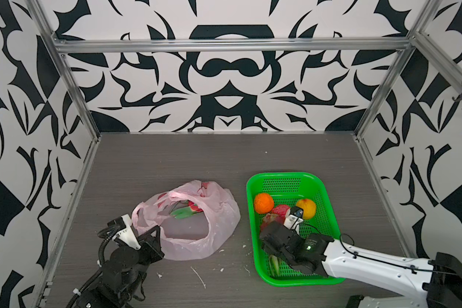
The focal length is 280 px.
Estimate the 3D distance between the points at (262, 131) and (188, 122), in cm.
34.3
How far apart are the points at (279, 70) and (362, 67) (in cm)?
31.0
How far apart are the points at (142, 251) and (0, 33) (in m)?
0.69
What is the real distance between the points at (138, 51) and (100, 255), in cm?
73.7
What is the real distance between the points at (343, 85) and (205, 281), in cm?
89.5
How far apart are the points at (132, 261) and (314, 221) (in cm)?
64.0
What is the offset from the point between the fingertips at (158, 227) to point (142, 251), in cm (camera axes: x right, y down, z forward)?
-1.5, 3.2, -10.4
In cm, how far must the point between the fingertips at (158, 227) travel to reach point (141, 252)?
11.5
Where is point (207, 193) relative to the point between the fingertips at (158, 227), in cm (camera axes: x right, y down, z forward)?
13.4, -8.4, 9.3
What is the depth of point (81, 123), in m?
1.20
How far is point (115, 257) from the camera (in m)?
0.57
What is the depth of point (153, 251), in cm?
67.4
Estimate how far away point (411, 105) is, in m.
0.97
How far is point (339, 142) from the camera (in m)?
1.24
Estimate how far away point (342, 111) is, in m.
1.20
